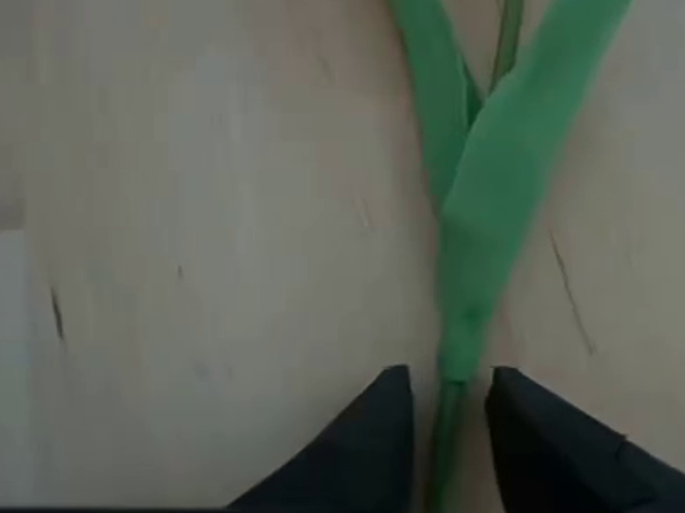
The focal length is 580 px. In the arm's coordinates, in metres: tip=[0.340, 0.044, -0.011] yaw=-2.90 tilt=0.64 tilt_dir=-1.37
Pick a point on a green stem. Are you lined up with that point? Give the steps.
Green stem: pixel (469, 237)
Going straight down, the gripper lands at: (455, 390)
Offset right in the picture ≈ 0.003 m
Offset up in the picture ≈ 0.027 m
Picture right, in the arm's axes = (cos(yaw), sin(yaw)) = (cos(-2.90), sin(-2.90)) = (-0.971, -0.239)
Picture up, in the arm's axes = (-sin(yaw), cos(yaw)) = (0.239, -0.971)
Move = offset right × picture right + offset up × picture up = 0.003 × (-0.971, -0.239) + 0.027 × (0.239, -0.971) = (0.004, -0.027) m
Goal = tip + move = (0.340, 0.044) + (0.004, -0.027) = (0.344, 0.017) m
Distance to move = √(0.004² + (-0.027)²) = 0.027 m
Lined up (within 0.02 m)? 0.027 ≥ 0.02, so no
